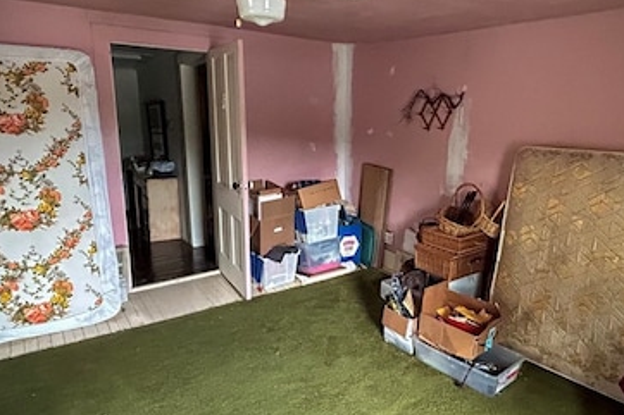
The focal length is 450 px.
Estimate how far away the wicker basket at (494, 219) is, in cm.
310.9
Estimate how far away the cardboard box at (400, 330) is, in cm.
288.5
